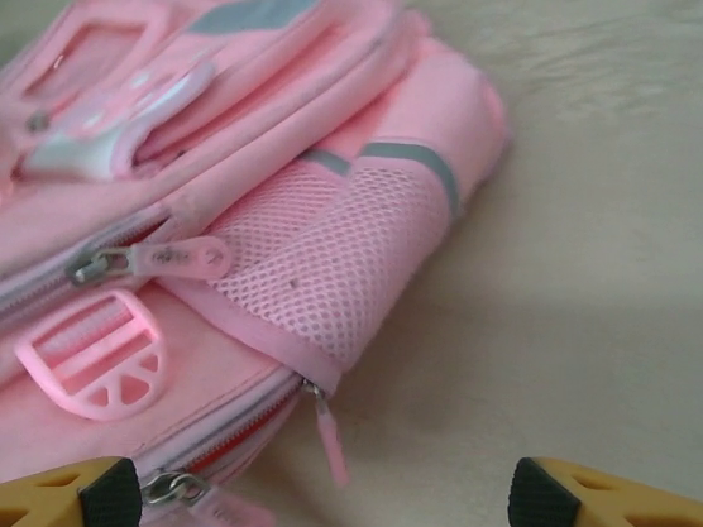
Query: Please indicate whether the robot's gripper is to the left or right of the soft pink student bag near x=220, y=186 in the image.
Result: right
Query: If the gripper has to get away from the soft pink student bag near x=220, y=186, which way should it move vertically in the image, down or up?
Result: down
